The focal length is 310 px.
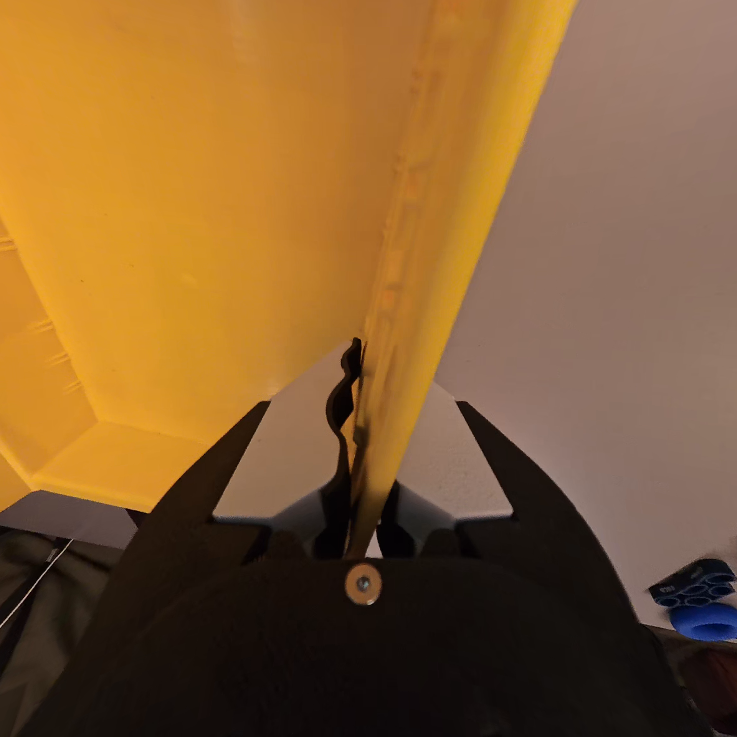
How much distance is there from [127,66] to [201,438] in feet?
0.654

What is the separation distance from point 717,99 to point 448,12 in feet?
0.336

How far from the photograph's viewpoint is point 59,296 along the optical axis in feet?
0.551

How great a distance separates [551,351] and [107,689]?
0.596ft

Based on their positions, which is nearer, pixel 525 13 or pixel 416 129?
pixel 525 13

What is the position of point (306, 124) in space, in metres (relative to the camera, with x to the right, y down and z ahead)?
(-0.022, -0.087, 0.110)

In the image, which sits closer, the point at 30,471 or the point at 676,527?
the point at 30,471

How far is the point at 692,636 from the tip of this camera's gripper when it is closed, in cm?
53.1

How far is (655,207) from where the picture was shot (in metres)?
0.118

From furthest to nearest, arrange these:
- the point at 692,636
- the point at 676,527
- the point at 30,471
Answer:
the point at 692,636 → the point at 676,527 → the point at 30,471

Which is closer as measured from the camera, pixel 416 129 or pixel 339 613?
pixel 339 613

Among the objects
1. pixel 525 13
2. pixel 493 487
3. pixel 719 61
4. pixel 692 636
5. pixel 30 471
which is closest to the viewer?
pixel 525 13

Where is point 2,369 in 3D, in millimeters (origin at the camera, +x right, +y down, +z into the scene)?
(-196, 1, 166)

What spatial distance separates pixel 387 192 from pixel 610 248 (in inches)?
3.75

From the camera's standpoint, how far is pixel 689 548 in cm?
25.3

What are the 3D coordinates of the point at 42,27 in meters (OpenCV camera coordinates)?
(-0.114, -0.119, 0.108)

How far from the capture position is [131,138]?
11.9cm

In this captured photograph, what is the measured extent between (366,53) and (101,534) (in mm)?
501

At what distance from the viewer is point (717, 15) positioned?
9.0 centimetres

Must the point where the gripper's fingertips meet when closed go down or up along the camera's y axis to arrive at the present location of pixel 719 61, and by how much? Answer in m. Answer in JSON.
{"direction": "up", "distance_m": 0.081}

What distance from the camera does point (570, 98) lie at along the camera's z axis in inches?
4.08

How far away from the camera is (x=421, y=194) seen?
0.064m

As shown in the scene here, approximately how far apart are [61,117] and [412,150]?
0.139m

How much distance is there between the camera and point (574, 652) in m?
0.043

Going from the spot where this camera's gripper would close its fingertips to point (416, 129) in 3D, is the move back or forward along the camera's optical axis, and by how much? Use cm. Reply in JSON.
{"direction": "back", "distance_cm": 6.8}

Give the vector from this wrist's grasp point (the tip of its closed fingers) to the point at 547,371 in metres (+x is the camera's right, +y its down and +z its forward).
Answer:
(0.098, 0.015, 0.013)

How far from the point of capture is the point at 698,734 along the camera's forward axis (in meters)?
0.039
